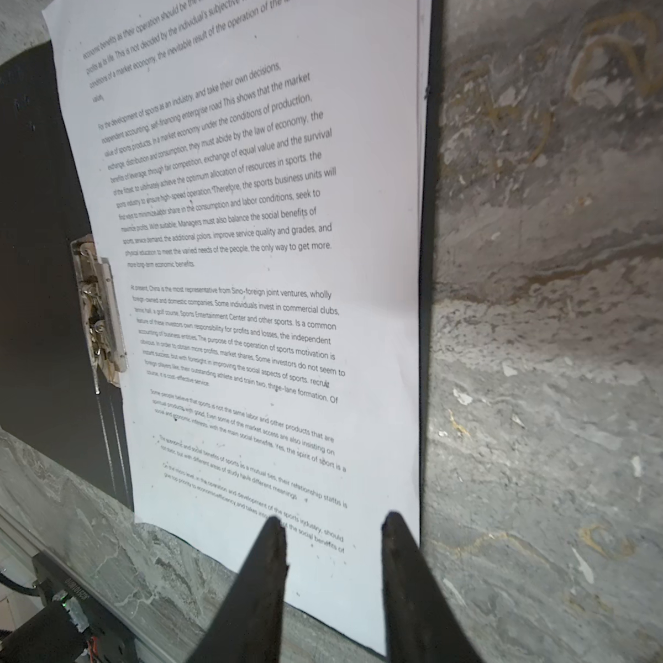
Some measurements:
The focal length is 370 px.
Checking: how far is the metal spine clip @ <100, 310> from my camera right now, in centimetres? Answer in JSON.
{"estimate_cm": 25.1}
How should the jaws travel relative to themselves to get to the files @ <252, 288>, in centimetres? Answer in JSON. Positive means right and up and forward.
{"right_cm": -3.4, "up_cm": 2.2, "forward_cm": 10.4}
The metal spine clip @ <100, 310>: left or right of the hand? Answer in JSON.
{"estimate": "left"}
